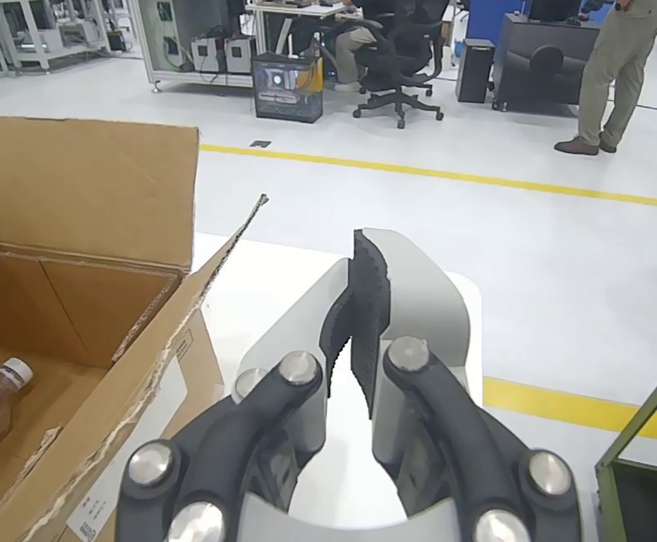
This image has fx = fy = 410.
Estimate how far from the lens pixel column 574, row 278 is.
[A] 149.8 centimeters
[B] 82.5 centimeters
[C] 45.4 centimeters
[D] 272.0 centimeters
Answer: [A] 149.8 centimeters
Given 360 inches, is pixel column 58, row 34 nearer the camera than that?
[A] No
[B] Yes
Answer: [B] Yes
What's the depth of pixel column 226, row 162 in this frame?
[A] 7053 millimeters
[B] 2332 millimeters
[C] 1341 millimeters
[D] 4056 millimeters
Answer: [B] 2332 millimeters
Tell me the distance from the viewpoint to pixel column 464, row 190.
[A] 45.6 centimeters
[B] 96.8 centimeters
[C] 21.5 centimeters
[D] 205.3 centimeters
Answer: [D] 205.3 centimeters
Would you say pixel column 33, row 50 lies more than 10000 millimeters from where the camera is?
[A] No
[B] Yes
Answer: [A] No
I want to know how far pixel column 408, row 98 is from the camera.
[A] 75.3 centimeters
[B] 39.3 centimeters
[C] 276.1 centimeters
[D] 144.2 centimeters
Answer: [C] 276.1 centimeters
